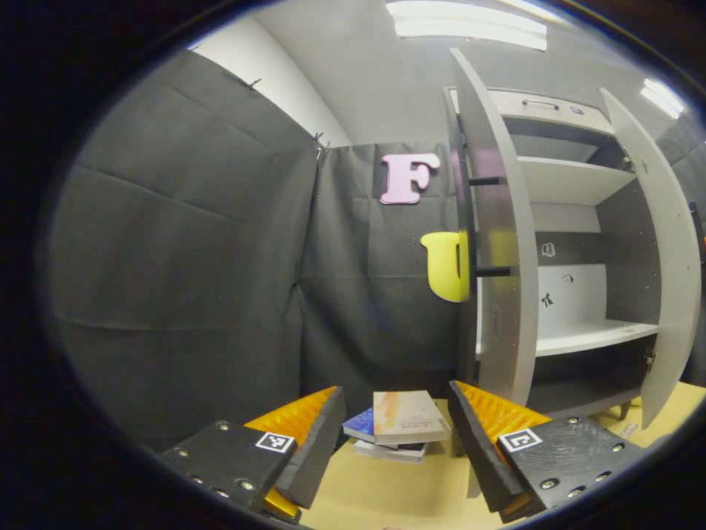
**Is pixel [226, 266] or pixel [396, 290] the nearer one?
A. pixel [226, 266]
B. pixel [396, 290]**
A

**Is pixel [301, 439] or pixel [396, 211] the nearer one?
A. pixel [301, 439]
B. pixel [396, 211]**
A

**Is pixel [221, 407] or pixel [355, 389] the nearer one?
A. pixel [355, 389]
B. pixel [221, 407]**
B

